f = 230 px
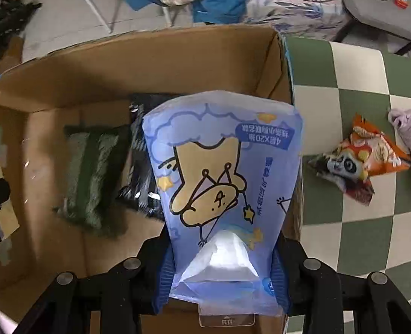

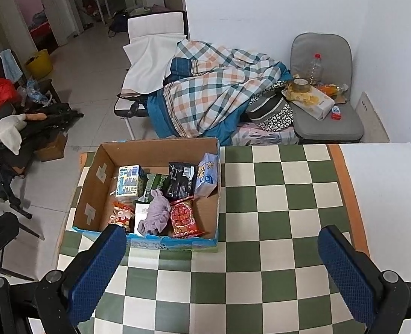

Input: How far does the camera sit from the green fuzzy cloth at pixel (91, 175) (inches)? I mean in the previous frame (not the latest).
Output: Roughly 8 inches
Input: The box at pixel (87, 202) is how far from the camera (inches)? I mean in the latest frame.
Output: Roughly 21 inches
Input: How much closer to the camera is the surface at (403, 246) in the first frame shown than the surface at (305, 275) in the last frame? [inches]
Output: 9 inches
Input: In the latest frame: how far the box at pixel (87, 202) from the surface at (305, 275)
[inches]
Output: Roughly 22 inches
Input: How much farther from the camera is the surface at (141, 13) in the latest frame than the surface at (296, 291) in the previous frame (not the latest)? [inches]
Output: 117 inches
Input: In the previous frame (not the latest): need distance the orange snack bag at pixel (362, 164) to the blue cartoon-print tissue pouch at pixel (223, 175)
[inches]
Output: Roughly 6 inches
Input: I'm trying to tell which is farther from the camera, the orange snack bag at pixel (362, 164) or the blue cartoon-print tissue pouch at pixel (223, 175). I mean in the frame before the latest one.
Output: The orange snack bag
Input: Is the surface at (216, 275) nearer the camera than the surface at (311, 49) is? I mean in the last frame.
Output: Yep
